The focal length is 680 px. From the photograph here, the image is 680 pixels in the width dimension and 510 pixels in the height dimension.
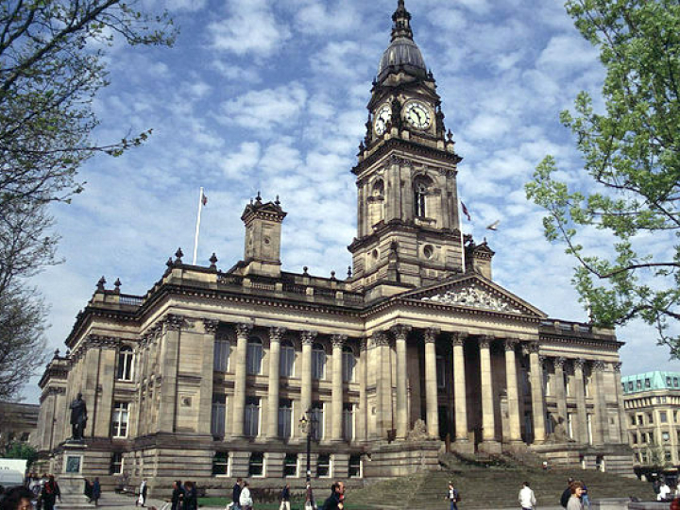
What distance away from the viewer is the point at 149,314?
2070 inches

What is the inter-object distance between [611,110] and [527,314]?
34836mm

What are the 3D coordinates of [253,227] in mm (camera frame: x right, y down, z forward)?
(-7121, -2299, 56072)

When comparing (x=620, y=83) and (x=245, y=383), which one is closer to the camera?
(x=620, y=83)

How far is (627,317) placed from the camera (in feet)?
74.9

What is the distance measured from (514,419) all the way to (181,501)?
1243 inches

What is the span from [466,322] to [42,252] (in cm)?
3357

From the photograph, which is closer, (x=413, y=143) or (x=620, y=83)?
(x=620, y=83)

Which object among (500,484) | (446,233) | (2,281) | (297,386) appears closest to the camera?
(2,281)

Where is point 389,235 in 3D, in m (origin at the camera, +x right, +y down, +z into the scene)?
(4.31, -1.68, 58.72)

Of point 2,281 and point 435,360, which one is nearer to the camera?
point 2,281

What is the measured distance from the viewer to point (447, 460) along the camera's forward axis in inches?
1818

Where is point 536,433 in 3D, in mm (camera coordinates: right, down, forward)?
(15767, 14252, 53838)

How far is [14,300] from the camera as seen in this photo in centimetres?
3800

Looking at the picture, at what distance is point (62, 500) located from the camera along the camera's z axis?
104 feet

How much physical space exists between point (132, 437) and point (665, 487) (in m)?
37.0

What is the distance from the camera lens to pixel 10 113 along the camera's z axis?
52.7 feet

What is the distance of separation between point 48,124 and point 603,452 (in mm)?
59808

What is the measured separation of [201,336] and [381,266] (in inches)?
686

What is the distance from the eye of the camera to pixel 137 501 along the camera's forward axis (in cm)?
3931

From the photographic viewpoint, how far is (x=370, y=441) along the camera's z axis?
5143 centimetres

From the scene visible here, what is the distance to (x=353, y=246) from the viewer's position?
63488 millimetres

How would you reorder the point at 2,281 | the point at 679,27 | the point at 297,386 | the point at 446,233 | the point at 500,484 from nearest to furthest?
the point at 679,27, the point at 2,281, the point at 500,484, the point at 297,386, the point at 446,233
